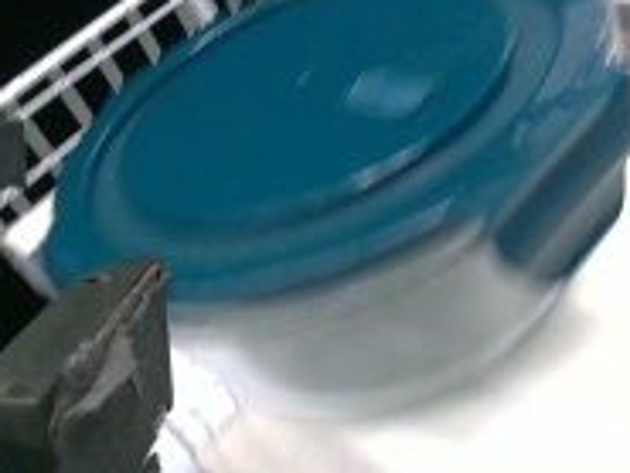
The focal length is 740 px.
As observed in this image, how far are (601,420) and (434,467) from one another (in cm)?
9.0

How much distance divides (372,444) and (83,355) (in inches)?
14.05

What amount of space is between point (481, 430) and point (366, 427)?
6.8 centimetres

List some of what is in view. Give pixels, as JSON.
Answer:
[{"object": "container", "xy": [345, 107]}]

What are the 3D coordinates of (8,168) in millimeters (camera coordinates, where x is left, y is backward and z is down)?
(103, -257, -23)

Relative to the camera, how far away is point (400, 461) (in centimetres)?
40.0

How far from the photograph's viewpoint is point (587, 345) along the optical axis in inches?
15.86

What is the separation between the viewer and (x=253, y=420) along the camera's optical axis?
0.464 meters

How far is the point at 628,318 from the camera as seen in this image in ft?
1.330

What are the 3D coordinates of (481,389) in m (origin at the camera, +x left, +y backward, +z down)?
(-0.095, -0.412, 0.087)

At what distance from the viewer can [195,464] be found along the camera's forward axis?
0.474 metres

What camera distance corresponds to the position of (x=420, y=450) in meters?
0.400

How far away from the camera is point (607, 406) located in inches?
14.63

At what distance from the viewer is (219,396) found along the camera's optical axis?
50.0 cm

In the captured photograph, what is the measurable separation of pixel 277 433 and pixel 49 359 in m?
0.386
